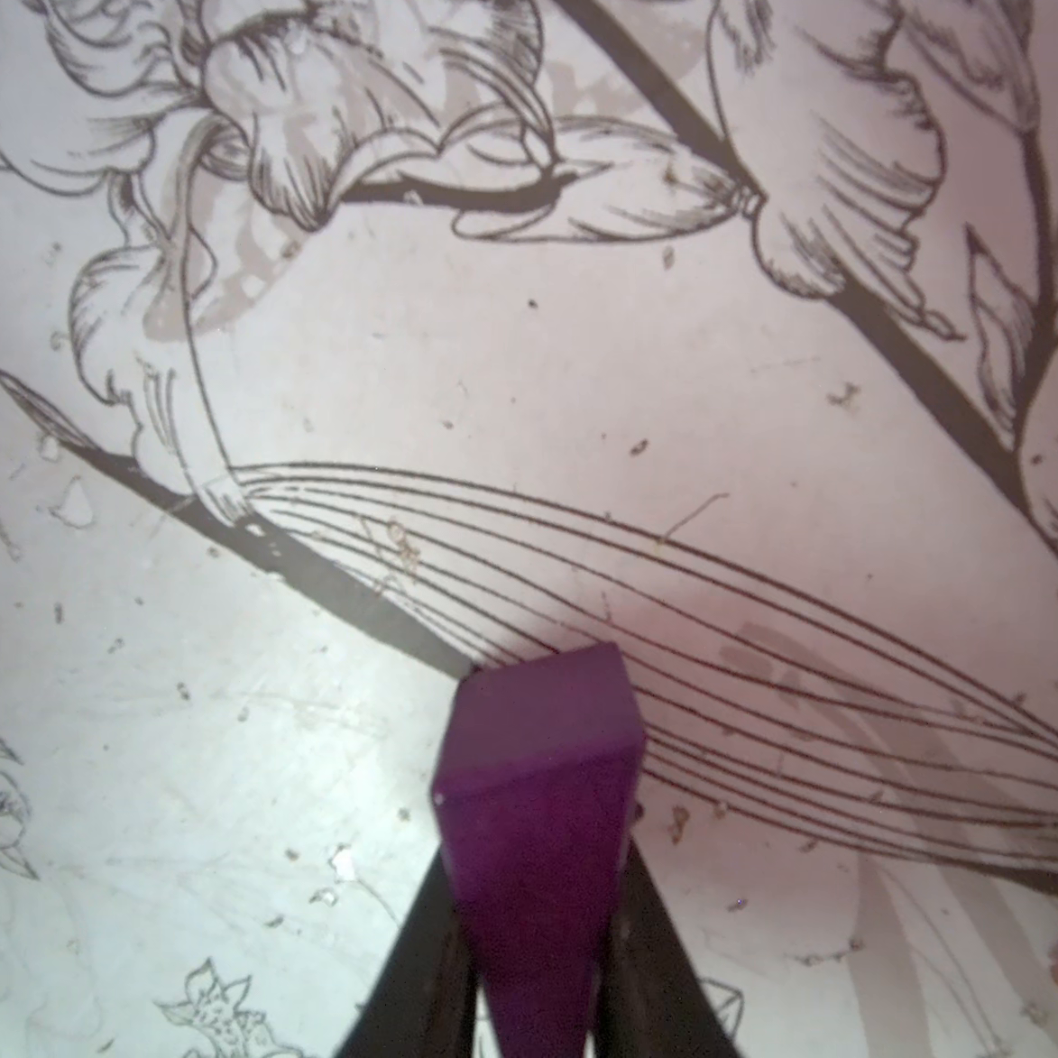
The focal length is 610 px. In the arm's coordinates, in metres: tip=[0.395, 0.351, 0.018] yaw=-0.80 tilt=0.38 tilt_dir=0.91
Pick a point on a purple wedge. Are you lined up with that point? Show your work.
Purple wedge: at (538, 784)
Spot straight below the gripper: (537, 852)
Offset right in the image: about 0.001 m
Offset up in the image: about 0.023 m
Image right, in the arm's axes = (cos(yaw), sin(yaw)) = (cos(-0.80), sin(-0.80)) = (0.697, -0.717)
Image up, in the arm's axes = (-sin(yaw), cos(yaw)) = (0.717, 0.697)
Move = offset right * image right + offset up * image up = 0.001 * (0.697, -0.717) + 0.023 * (0.717, 0.697) = (0.017, 0.015) m
Goal = tip + move = (0.395, 0.351) + (0.017, 0.015) = (0.412, 0.366) m
Length of the move = sqrt(0.017^2 + 0.015^2) = 0.023 m
Lined up (within 0.02 m)? 0.023 >= 0.02, so no
